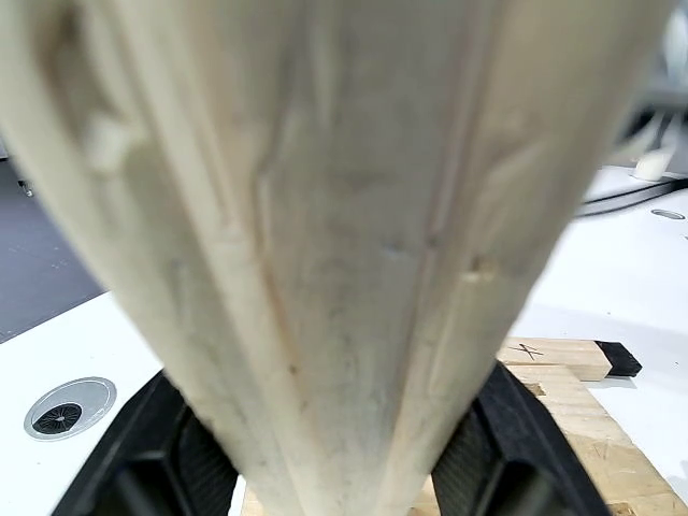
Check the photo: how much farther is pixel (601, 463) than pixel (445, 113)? 133 millimetres.
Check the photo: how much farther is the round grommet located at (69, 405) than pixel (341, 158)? 211 millimetres.
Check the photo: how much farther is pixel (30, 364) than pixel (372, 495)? 208 millimetres.
